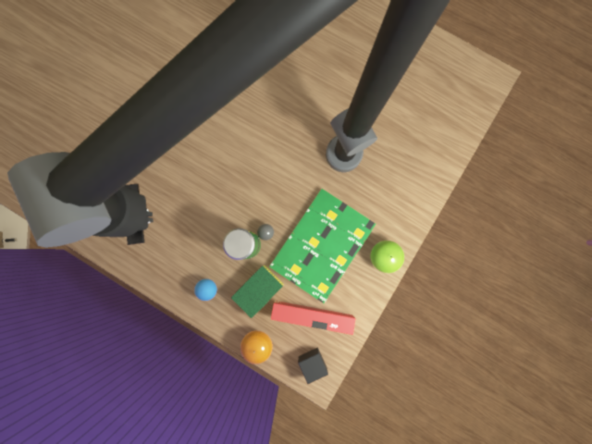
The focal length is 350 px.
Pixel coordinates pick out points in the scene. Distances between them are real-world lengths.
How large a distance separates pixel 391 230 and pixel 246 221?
1.152 feet

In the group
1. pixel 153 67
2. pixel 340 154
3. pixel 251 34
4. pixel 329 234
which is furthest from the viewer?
pixel 153 67

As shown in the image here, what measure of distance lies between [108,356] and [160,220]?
62.3cm

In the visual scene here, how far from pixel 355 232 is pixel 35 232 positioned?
24.75 inches

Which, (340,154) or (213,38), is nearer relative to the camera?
(213,38)

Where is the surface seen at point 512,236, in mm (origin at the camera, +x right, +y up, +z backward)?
(1102, -73, -1766)

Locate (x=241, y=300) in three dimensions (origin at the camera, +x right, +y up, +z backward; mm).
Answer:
(-123, -177, -789)

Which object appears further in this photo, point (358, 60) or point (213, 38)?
point (358, 60)

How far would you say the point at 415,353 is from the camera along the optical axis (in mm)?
1728

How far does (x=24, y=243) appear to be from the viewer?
1.79m

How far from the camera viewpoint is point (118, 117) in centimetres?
28.2

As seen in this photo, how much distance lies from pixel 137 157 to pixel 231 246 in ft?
1.43

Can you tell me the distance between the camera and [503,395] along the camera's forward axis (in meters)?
1.70

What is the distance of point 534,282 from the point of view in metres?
1.75

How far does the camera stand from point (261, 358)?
29.84 inches

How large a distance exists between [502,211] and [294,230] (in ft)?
4.69

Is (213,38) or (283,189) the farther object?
(283,189)

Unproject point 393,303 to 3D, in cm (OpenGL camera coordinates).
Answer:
(49.1, -41.2, -175.0)

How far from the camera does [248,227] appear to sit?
33.18 inches

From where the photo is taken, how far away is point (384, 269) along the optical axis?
2.536 feet

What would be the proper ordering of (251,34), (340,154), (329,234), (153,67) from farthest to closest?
(153,67)
(329,234)
(340,154)
(251,34)

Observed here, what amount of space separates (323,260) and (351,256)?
0.07 meters

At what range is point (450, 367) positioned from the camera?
1.72 meters
